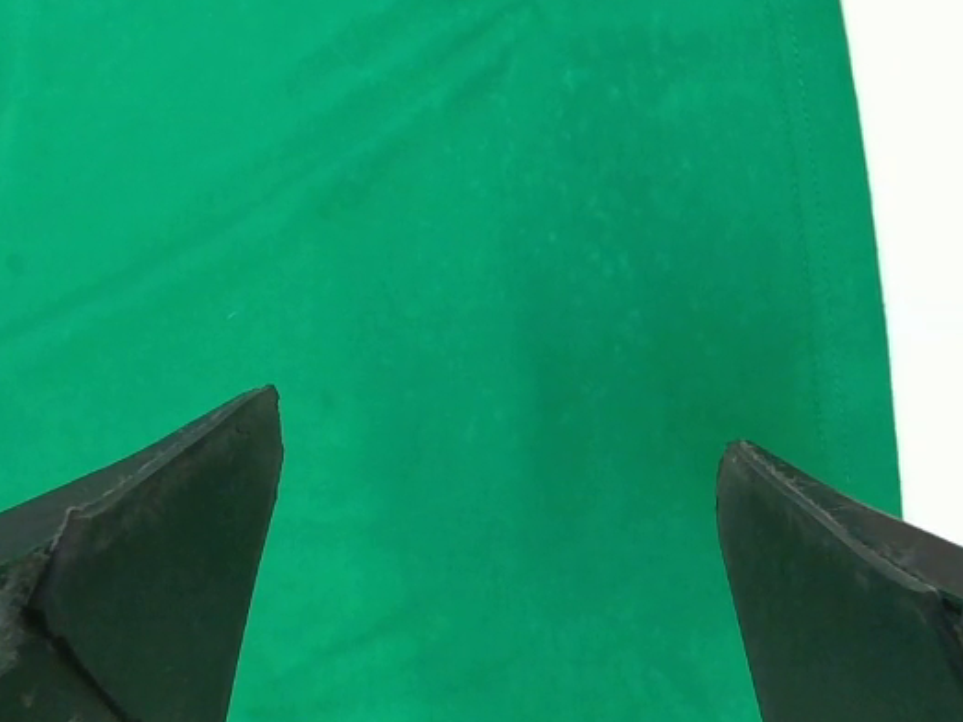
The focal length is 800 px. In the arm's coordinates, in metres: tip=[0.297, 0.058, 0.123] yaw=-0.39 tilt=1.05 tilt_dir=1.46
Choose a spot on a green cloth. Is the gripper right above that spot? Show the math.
Green cloth: pixel (426, 170)
Spot straight below the gripper: (643, 455)
Offset right in the picture ≈ -0.077 m
Offset up in the picture ≈ 0.100 m
Picture right, in the arm's axes = (cos(yaw), sin(yaw)) = (cos(-0.39), sin(-0.39)) = (0.925, -0.380)
Picture up, in the arm's axes = (-sin(yaw), cos(yaw)) = (0.380, 0.925)
Move = offset right × picture right + offset up × picture up = -0.077 × (0.925, -0.380) + 0.100 × (0.380, 0.925) = (-0.033, 0.122) m
Goal = tip + move = (0.297, 0.058) + (-0.033, 0.122) = (0.264, 0.180) m
Length of the move = √((-0.033)² + 0.122²) = 0.126 m
Lined up (within 0.02 m)? 0.126 ≥ 0.02, so no
